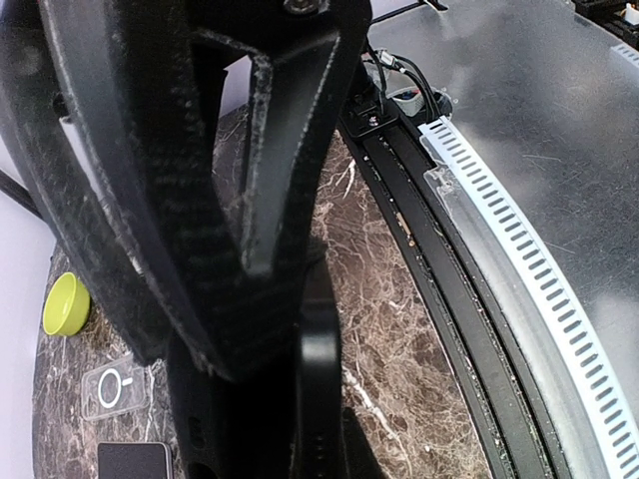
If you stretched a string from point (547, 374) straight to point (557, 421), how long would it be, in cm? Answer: approx. 4.1 centimetres
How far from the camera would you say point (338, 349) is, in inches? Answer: approx. 2.1 inches
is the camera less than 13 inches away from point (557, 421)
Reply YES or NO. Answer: YES
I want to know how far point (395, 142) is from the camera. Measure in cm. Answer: approx. 39.6 centimetres
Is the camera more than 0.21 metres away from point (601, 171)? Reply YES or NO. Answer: YES
